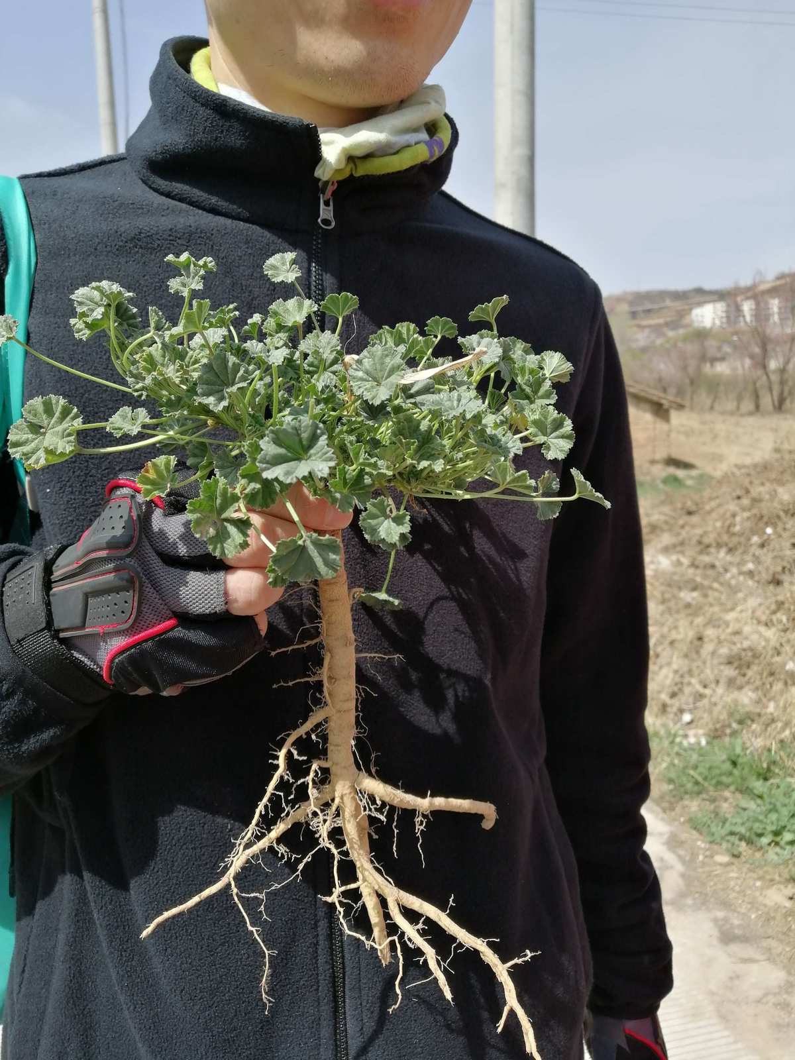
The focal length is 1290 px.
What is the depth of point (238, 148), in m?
0.794
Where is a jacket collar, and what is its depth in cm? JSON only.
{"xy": [258, 158], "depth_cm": 79.8}
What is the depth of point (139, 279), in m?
0.787
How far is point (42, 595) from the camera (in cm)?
69.3
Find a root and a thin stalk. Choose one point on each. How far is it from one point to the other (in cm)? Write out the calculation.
Root: at (243, 858), depth ~ 73.0 cm
Thin stalk: at (495, 496), depth ~ 74.3 cm
Offset in the image plane ~ 25.0 cm
Depth offset = 74.3 - 73.0 = 1.3 cm
Straight-line distance = sqrt(offset in the image plane**2 + depth offset**2) = sqrt(25.0**2 + 1.3**2) = 25.0 cm
